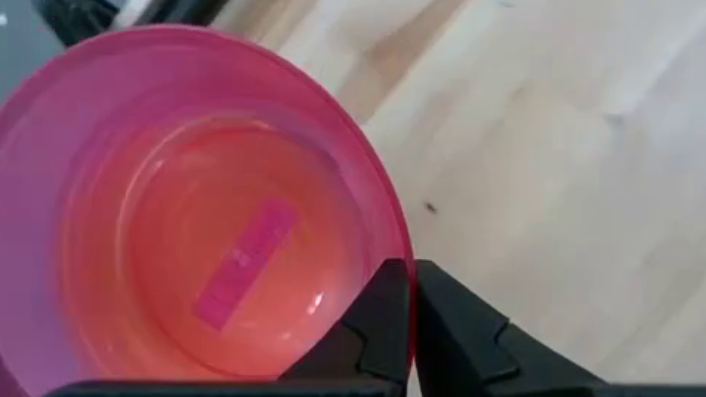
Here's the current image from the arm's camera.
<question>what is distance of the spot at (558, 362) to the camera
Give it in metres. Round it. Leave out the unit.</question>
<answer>0.06</answer>
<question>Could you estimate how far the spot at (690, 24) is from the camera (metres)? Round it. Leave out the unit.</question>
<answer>0.21</answer>
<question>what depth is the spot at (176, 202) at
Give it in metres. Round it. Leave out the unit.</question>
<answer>0.15</answer>
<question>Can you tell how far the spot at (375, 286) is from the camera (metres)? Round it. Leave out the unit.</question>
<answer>0.09</answer>
